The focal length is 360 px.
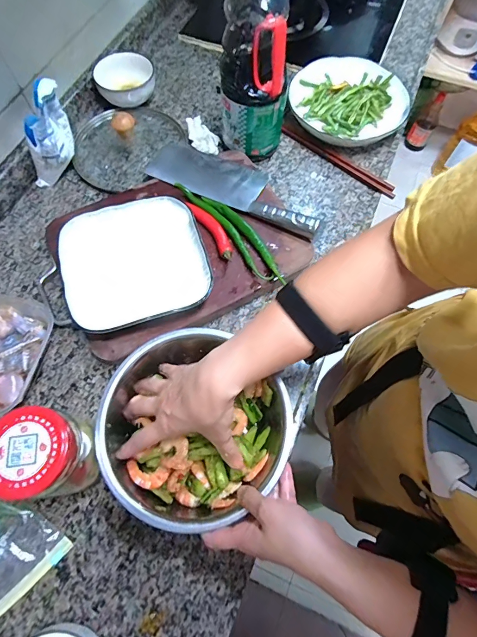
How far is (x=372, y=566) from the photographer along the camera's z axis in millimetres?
312

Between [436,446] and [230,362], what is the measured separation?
7.86 inches

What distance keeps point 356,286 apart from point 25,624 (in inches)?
19.89

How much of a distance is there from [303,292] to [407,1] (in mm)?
1001

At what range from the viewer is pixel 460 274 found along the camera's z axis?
264mm

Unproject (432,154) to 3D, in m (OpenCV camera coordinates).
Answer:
(0.948, -0.801, 1.775)

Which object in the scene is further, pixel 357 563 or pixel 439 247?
pixel 357 563

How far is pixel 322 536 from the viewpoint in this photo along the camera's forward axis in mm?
324

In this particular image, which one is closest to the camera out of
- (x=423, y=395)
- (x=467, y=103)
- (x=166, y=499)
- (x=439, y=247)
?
(x=439, y=247)

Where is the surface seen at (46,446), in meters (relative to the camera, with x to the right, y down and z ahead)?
(-0.185, 0.123, 0.349)

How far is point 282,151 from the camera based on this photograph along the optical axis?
26.96 inches

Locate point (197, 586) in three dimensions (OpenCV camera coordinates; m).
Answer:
(-0.047, 0.309, 0.419)

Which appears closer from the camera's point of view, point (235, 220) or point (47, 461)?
point (47, 461)

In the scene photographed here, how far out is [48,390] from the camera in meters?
0.50

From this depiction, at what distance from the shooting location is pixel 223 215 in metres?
0.58

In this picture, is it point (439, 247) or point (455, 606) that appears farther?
point (455, 606)

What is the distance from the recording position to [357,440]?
1.811 ft

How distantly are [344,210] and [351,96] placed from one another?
24.5cm

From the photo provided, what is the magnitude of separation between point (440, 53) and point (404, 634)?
1.83 m

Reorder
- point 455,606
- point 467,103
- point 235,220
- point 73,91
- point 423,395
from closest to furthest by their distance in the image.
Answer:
point 455,606 → point 423,395 → point 235,220 → point 73,91 → point 467,103

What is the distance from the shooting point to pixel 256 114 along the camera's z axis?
0.58 m

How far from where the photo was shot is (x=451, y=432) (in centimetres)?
32.6

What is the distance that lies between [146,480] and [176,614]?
0.15 meters
